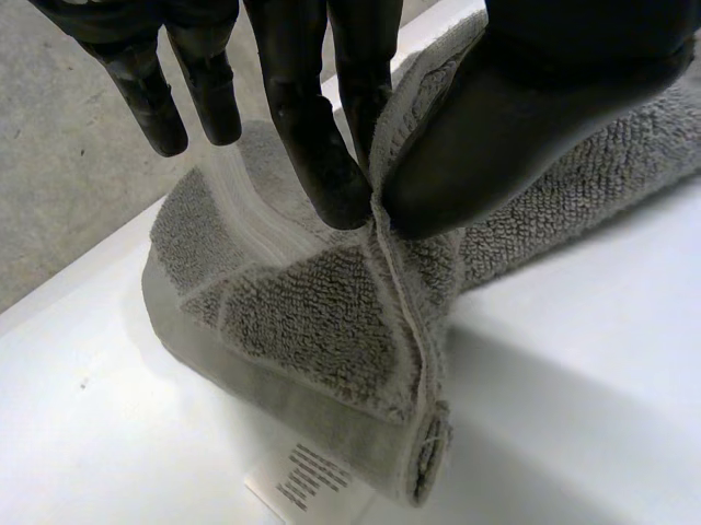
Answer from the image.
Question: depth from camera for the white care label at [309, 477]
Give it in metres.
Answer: 0.133 metres.

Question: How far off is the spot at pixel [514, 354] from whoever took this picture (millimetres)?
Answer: 133 millimetres.

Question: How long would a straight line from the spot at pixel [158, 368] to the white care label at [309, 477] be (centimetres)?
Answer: 12.7 centimetres.

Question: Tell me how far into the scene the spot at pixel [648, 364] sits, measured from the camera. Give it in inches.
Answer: 4.4 inches.

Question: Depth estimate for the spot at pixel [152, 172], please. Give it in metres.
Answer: 0.585 metres.

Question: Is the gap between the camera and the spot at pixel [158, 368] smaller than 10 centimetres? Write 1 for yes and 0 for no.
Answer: 0

